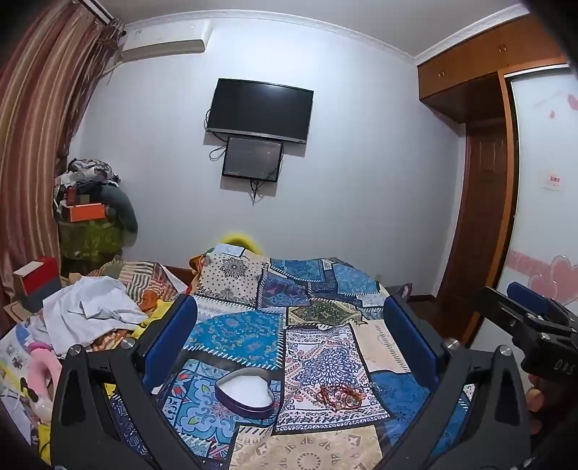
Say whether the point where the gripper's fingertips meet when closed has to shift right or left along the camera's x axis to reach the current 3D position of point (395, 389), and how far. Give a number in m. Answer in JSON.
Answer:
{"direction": "right", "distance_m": 0.184}

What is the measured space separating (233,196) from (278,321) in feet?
3.916

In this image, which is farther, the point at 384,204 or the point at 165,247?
the point at 384,204

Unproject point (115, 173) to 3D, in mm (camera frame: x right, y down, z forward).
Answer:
(-1464, -500, 1389)

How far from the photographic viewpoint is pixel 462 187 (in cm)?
177.4

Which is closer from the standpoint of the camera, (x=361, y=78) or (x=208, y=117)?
(x=208, y=117)

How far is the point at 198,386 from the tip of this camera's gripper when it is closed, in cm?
32.6

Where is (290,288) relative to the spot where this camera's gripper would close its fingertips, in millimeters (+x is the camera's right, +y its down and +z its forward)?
(5, 188, 744)

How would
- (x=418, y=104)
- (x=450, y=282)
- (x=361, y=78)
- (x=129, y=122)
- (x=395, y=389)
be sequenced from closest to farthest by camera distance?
1. (x=395, y=389)
2. (x=129, y=122)
3. (x=361, y=78)
4. (x=418, y=104)
5. (x=450, y=282)

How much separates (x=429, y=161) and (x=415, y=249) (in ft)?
2.881

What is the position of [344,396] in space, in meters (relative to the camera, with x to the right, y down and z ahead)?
(0.091, 0.271, 0.289)

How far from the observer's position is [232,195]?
5.230 feet

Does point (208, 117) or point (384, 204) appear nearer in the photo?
point (208, 117)

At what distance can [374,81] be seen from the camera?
1.536 m

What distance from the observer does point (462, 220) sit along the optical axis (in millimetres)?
1765

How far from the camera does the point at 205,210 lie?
1.587 meters

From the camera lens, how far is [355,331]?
19.25 inches

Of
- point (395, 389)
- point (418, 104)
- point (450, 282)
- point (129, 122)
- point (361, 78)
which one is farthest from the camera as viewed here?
point (450, 282)

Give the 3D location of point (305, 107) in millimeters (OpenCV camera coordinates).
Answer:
(113, -930, 1463)

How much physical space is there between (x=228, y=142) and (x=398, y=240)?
1650 mm

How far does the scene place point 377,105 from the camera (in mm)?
1590

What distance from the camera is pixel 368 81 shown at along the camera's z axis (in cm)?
153.2

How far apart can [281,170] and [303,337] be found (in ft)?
4.343

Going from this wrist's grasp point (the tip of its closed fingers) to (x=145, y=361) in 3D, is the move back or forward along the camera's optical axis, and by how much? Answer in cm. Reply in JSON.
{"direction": "back", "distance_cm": 7.4}

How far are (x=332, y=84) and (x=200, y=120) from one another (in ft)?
3.594

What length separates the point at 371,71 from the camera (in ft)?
4.958

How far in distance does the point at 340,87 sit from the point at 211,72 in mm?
1053
